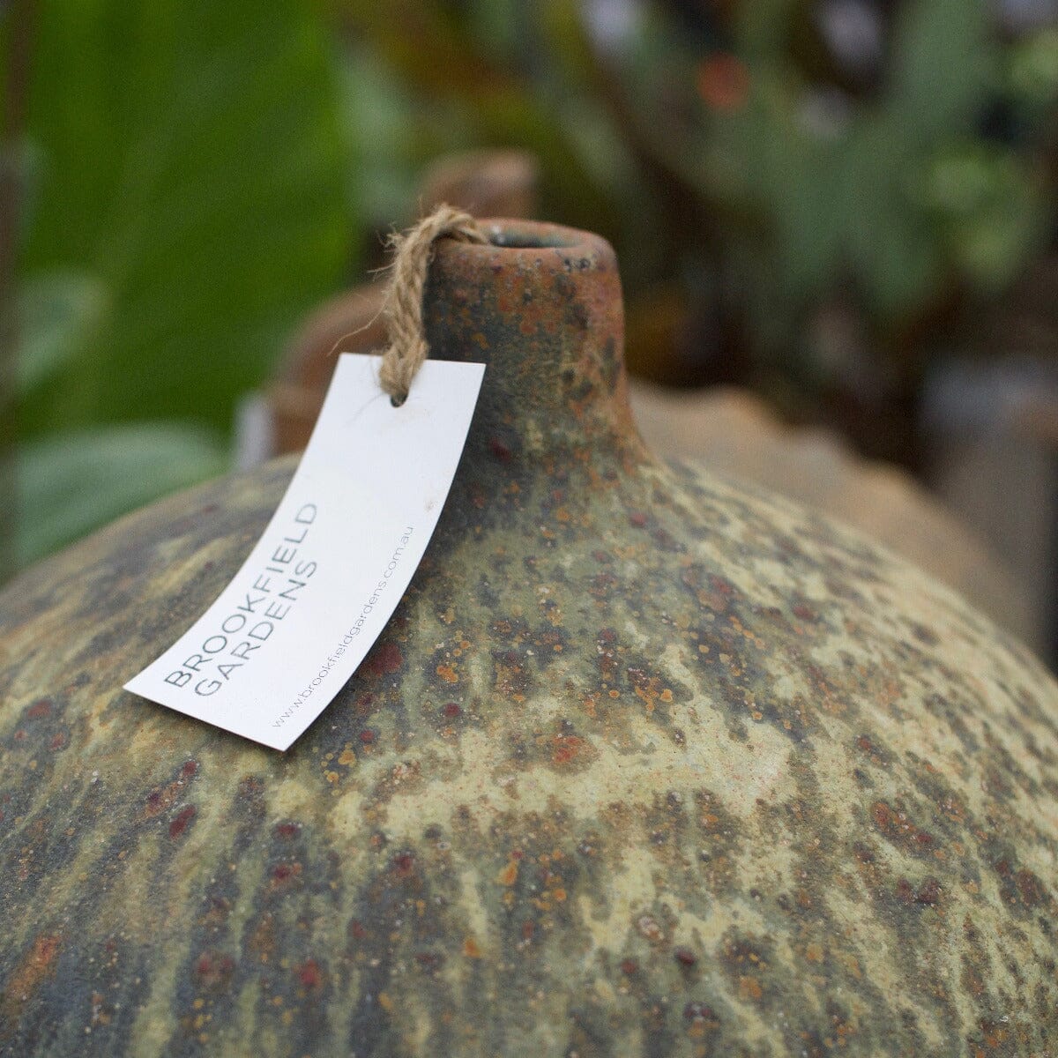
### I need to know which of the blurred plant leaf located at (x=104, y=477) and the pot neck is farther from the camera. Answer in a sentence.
Of the blurred plant leaf located at (x=104, y=477) and the pot neck, the more distant from the viewpoint is the blurred plant leaf.

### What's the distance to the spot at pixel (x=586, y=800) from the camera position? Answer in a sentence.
Measured from the camera, the spot at pixel (x=586, y=800) is 40.4 centimetres away.

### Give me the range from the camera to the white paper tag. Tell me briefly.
The white paper tag sits 44.2 centimetres from the camera.

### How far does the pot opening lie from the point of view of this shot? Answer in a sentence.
From where the picture was taken, the pot opening is about 47.4 centimetres away.

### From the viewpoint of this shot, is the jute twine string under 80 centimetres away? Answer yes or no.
Yes

